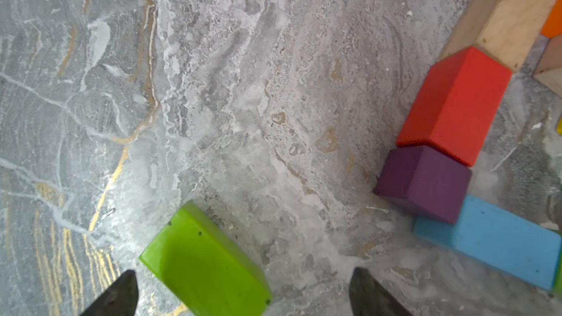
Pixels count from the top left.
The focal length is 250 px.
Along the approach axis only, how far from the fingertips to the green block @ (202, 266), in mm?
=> It's 17 mm.
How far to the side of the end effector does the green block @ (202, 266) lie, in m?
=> Maybe 0.021 m left.
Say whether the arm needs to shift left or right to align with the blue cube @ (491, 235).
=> Going by the photo, right.
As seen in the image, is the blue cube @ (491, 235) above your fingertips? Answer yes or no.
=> Yes.
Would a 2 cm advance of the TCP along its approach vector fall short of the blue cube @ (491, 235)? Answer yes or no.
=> Yes
